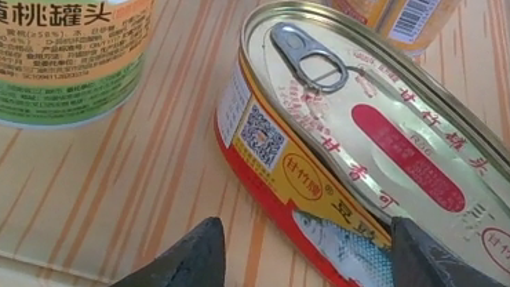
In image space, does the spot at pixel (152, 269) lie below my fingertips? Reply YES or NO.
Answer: YES
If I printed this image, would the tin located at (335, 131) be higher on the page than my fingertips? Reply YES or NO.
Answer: YES
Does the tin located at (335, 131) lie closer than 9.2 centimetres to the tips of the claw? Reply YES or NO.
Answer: YES
